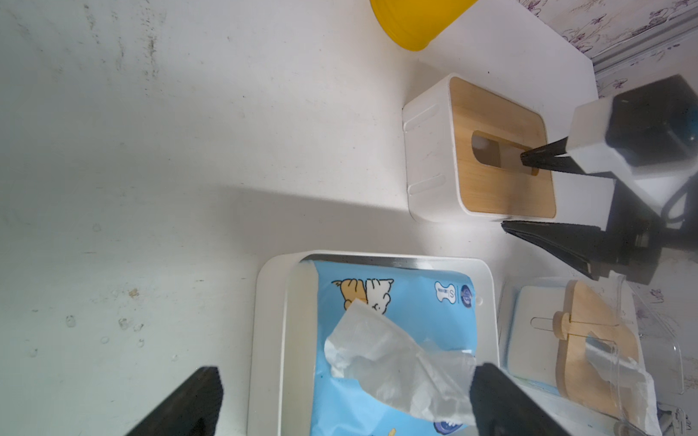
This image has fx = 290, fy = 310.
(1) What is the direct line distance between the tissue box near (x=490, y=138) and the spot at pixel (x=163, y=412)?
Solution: 0.293 metres
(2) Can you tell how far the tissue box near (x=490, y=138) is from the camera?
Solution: 0.273 metres
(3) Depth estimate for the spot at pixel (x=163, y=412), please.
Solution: 0.073 metres
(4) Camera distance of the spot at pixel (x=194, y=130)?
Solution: 0.188 metres
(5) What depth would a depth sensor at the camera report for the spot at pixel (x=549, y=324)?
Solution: 0.290 metres
